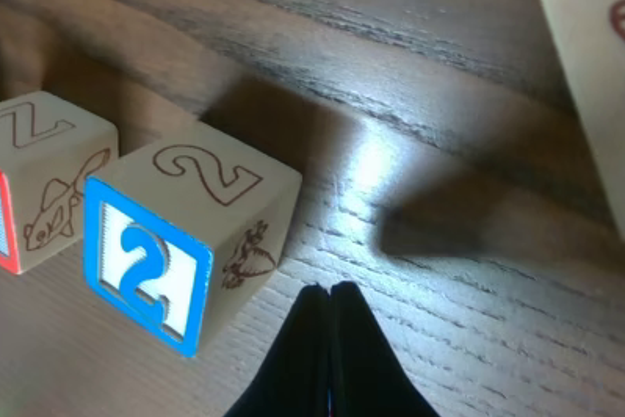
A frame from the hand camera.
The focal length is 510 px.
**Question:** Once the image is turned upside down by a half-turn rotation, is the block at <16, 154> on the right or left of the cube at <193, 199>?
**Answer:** right

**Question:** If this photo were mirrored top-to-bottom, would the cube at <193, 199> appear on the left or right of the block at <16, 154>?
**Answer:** right

